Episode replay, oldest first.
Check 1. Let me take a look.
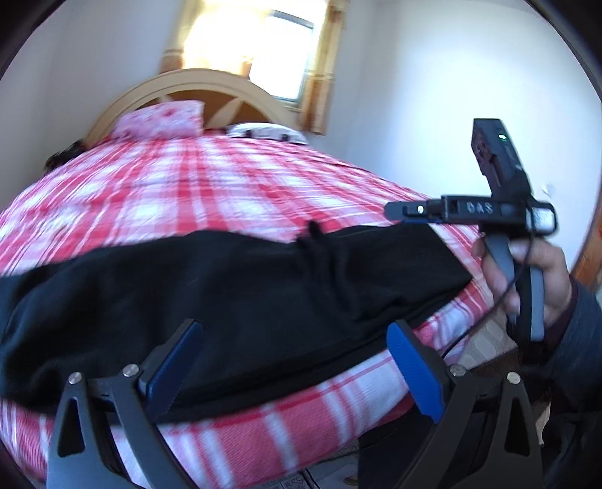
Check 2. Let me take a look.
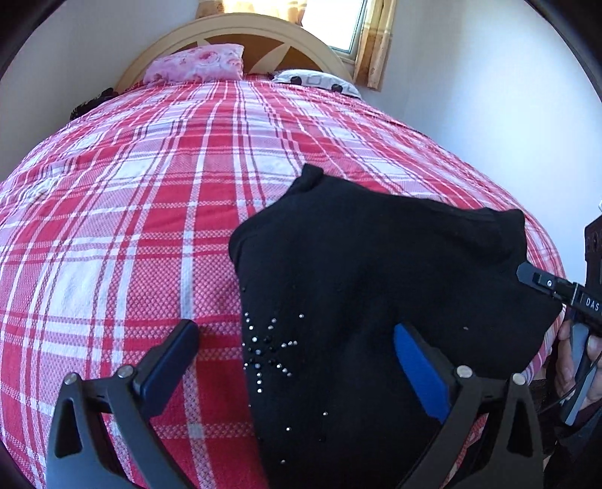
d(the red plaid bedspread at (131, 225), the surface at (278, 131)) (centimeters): 27.7
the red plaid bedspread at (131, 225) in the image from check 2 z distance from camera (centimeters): 14.3
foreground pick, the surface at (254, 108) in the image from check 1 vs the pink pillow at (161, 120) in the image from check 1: pink pillow at (161, 120) in the image from check 1
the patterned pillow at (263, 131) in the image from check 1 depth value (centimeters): 139.2
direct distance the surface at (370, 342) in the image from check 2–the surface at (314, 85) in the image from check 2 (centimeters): 147.8
